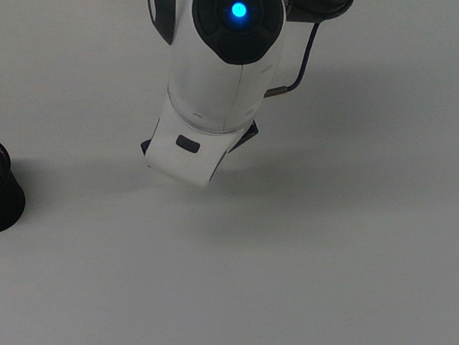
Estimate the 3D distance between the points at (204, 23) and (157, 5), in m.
0.079
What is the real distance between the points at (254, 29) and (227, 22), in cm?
2.0
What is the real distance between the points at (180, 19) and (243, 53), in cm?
5.4
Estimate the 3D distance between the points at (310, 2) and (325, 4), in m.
0.013
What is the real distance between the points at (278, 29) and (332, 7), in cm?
10.2
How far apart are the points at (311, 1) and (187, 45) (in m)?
0.134
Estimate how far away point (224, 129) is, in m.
0.624
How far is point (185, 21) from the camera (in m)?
0.515
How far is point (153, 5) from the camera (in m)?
0.574
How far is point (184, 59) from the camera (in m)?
0.538
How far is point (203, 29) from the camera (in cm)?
50.9
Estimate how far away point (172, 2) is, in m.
0.560
